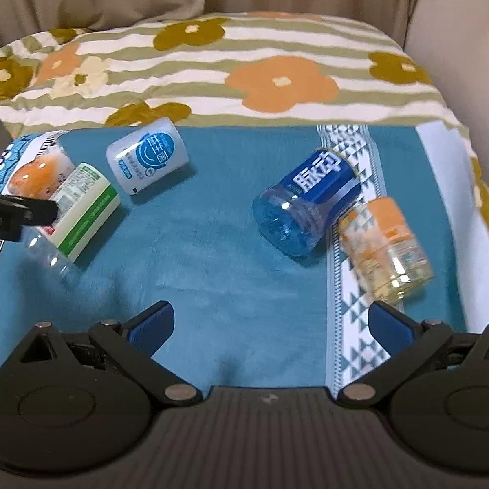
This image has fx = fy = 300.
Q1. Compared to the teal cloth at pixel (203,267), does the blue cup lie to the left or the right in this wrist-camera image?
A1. Right.

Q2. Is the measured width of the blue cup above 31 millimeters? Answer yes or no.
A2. Yes.

